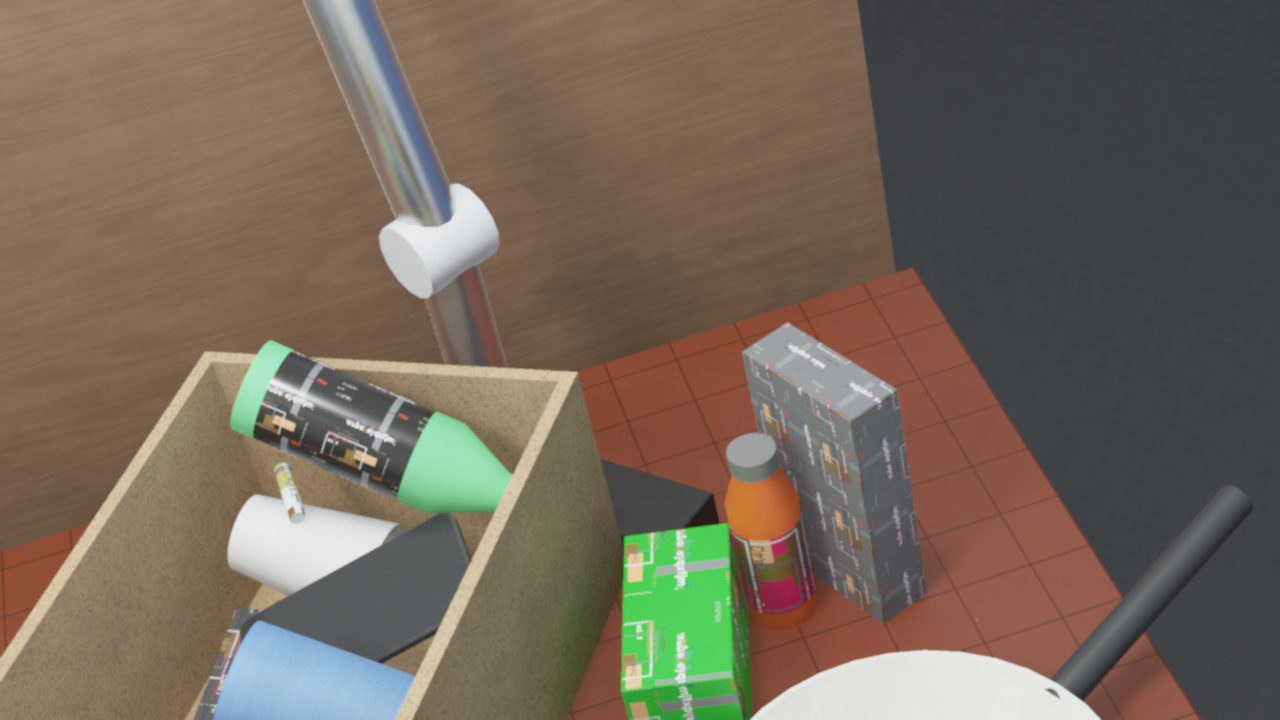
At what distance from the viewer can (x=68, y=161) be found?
1.53m

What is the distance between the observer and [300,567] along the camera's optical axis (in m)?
1.38

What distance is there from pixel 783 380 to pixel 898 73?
2.13 m

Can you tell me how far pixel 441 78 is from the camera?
1570 millimetres

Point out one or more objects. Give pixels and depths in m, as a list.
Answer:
- phone (380,594): 1.339 m

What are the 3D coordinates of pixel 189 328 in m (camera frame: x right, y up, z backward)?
(-0.333, 0.023, -1.638)

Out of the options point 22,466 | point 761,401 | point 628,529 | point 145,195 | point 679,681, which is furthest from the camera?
point 22,466

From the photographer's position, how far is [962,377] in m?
1.55

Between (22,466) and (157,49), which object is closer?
(157,49)

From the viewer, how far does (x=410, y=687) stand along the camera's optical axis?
117.4 cm

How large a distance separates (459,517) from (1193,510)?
1331 mm

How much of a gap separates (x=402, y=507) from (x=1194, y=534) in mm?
513

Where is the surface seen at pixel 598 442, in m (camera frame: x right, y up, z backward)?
(-0.029, -0.058, -1.566)

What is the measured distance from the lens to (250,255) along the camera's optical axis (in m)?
1.61

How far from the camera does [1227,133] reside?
3105 mm

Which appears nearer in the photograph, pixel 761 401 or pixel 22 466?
pixel 761 401

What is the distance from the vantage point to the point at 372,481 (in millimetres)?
1342

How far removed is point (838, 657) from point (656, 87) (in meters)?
0.47
